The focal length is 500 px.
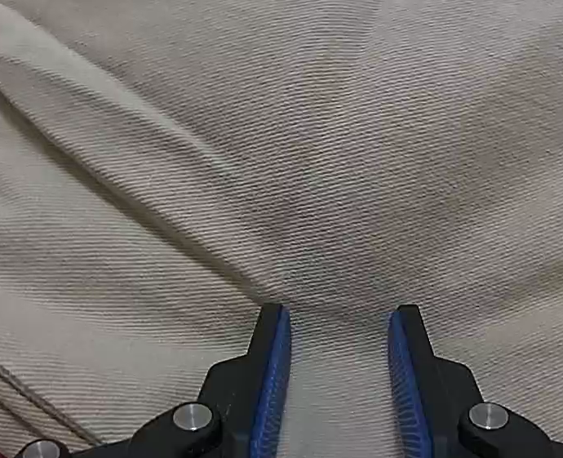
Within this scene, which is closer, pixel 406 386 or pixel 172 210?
pixel 406 386

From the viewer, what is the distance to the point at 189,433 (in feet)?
0.247

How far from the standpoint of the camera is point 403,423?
0.091 metres

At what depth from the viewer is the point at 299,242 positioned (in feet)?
0.367

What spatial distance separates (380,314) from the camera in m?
0.109

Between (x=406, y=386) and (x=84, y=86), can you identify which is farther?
(x=84, y=86)

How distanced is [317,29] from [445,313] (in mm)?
76

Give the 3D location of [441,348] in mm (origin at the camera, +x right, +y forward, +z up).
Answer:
(34, 105, -27)

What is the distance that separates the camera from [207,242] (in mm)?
113

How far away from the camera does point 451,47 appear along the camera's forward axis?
11.4 centimetres

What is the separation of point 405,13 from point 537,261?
7.0 cm

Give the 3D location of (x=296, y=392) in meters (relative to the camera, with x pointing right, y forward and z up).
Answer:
(0.003, 0.101, -0.034)

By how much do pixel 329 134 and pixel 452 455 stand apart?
0.243 feet

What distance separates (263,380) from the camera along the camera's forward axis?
0.088m

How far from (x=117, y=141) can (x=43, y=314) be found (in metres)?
0.045

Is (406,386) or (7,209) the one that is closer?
(406,386)

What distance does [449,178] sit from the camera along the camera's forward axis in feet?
0.362

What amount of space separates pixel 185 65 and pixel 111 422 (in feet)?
0.279

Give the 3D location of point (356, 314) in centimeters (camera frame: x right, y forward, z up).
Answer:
(1.6, 10.9, -1.9)

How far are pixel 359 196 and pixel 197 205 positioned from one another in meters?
0.037

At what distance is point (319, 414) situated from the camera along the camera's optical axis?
9.9 cm
